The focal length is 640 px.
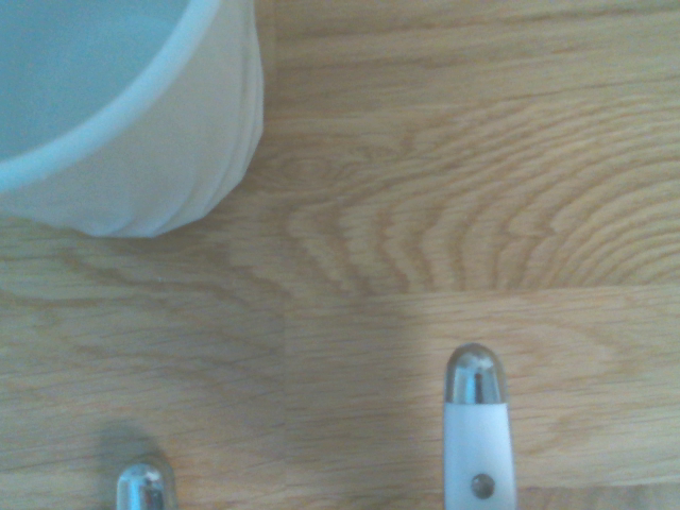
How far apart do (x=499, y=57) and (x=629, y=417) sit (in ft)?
0.332

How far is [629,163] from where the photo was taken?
0.175m

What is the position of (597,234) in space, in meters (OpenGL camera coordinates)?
(0.068, 0.004, -0.173)

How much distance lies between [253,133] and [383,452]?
0.087m

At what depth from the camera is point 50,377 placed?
16.8 cm

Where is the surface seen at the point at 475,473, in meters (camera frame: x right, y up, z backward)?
(0.031, -0.052, -0.149)

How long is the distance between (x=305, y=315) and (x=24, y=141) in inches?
3.40

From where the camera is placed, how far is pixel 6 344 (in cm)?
16.8

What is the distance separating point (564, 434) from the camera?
16.8 centimetres

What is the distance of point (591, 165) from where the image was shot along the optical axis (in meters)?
0.174

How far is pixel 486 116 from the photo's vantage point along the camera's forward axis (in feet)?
0.575

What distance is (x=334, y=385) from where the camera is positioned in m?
0.168

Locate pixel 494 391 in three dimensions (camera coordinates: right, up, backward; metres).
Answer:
(0.036, -0.034, -0.153)

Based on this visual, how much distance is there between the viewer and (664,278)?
0.172m

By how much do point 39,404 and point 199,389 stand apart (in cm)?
4.1

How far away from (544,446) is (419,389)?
35 millimetres

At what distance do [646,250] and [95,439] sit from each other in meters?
0.152

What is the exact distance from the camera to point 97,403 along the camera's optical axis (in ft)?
0.549
